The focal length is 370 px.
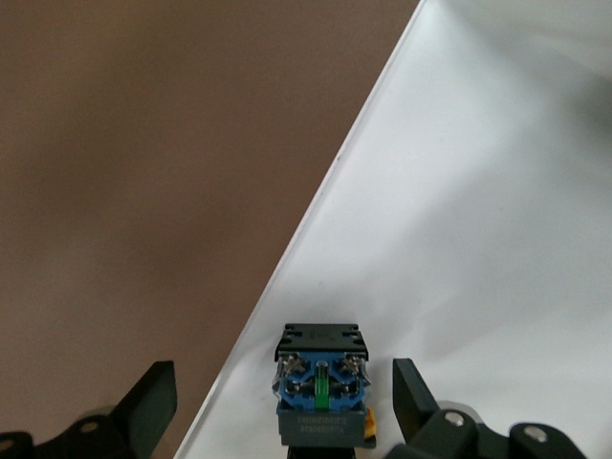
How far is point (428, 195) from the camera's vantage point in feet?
0.532

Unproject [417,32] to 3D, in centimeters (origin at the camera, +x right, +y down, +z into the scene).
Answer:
(4.6, -8.4, 15.5)

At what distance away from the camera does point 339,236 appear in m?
0.167

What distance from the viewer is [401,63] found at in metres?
0.158

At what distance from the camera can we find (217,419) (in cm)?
18.9

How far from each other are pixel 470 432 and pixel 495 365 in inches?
3.38

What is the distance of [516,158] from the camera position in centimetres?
15.8

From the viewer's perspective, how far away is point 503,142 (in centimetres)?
15.7

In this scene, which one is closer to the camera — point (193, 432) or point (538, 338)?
point (538, 338)

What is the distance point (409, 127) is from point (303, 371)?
11.2cm

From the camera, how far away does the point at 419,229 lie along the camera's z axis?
0.164m

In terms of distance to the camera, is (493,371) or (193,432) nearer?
(493,371)

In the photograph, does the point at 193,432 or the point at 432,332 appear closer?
the point at 432,332

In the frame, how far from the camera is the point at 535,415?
171 millimetres

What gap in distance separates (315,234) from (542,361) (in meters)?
0.121

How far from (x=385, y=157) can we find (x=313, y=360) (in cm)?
9.1

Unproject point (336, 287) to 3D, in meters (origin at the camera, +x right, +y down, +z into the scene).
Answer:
(0.013, 0.026, 0.170)

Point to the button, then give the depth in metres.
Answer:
[320, 383], 0.146 metres
